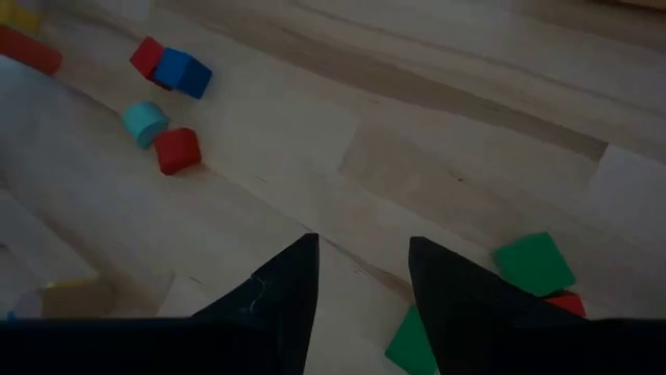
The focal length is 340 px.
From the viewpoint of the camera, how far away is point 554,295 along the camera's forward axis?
0.605 feet

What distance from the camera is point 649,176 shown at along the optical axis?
19.9 cm

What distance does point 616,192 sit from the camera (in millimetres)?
203

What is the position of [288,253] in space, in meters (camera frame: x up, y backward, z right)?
(-0.017, -0.089, -0.012)

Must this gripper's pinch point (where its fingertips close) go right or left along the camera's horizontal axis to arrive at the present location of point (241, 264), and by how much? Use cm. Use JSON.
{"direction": "left", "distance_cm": 8.6}

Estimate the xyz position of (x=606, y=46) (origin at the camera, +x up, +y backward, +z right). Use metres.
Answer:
(0.092, -0.217, 0.174)

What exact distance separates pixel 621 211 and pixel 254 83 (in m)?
0.280

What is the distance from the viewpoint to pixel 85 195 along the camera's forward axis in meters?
0.340

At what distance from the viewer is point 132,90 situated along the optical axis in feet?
1.123

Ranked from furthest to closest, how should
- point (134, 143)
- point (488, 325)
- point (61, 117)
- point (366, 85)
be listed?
point (61, 117) → point (134, 143) → point (366, 85) → point (488, 325)

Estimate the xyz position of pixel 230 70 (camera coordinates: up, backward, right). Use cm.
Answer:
(10.8, -30.7, -9.5)

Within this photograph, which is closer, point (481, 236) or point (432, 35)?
point (481, 236)

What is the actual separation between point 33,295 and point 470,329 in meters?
0.329

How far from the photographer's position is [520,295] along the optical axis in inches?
2.62

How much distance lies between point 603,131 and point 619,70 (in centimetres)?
4.1

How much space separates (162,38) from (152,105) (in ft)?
0.248

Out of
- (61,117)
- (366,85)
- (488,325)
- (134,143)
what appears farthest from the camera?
(61,117)

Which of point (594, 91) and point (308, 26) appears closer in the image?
point (594, 91)

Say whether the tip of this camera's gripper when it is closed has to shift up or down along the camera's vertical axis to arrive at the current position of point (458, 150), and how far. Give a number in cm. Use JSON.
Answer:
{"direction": "up", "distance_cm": 4.5}

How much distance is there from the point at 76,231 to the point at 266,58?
25.6 centimetres

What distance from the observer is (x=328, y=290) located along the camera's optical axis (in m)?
0.248

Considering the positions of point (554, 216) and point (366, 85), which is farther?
point (366, 85)

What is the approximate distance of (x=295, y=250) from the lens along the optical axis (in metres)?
0.092

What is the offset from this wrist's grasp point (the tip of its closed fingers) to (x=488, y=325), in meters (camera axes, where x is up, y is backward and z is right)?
(-0.006, 0.048, 0.017)

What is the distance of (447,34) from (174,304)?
308 millimetres

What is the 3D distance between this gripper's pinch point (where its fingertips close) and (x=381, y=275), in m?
0.137

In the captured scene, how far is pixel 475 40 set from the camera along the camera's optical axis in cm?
24.3
